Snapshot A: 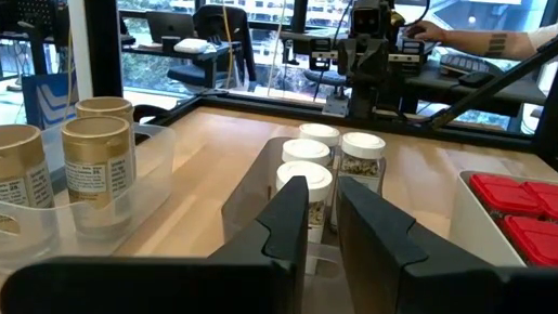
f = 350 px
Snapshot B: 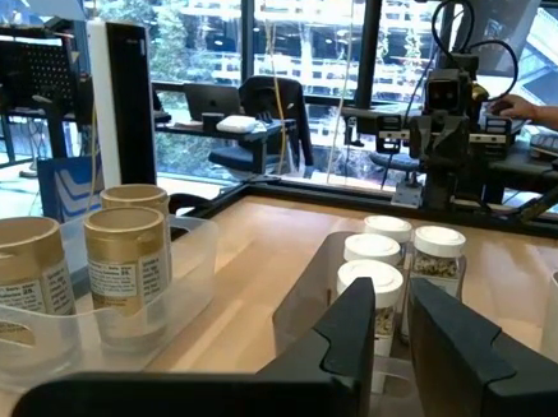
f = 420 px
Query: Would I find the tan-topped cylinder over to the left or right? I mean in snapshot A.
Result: left
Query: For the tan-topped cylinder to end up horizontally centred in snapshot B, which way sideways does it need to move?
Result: right
